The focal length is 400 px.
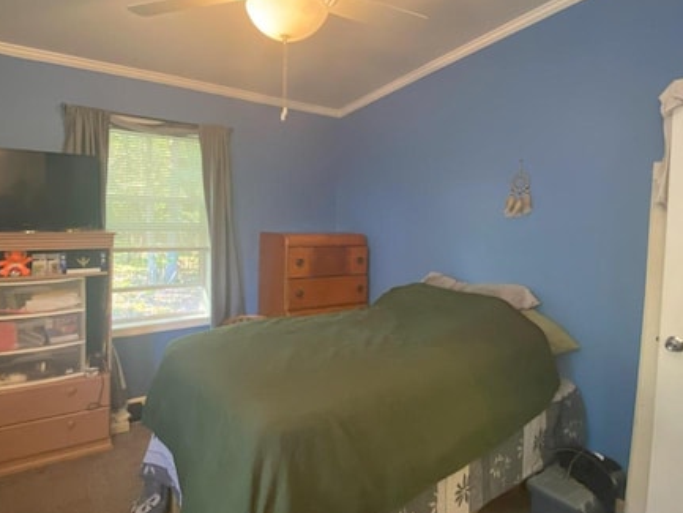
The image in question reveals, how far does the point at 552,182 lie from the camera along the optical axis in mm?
2427

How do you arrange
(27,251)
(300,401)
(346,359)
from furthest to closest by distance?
(27,251) → (346,359) → (300,401)

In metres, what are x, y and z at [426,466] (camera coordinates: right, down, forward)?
(0.29, 0.76, 1.58)

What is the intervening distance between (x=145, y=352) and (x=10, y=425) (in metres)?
0.99

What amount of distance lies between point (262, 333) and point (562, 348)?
5.20 ft

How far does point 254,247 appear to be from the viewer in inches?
140

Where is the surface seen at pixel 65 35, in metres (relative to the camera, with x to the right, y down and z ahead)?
(-1.75, -1.39, 2.25)

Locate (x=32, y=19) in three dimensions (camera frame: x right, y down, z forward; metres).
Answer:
(-1.81, -1.38, 2.05)

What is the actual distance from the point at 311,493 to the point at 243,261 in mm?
2448

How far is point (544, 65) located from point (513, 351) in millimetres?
1618

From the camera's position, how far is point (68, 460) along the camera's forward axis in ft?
7.61

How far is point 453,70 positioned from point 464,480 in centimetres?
252

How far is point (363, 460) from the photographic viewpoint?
140 centimetres

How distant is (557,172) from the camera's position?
2.40 meters

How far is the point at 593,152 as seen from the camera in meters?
2.25

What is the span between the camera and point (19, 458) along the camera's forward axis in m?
2.18

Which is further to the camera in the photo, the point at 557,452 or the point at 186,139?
the point at 186,139

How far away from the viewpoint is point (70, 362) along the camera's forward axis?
2.40 metres

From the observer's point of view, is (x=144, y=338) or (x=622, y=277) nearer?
(x=622, y=277)

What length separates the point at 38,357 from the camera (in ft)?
7.56

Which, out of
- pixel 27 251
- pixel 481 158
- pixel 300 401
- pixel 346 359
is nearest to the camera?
pixel 300 401

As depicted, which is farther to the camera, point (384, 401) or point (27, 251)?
point (27, 251)

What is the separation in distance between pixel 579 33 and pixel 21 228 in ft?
11.1
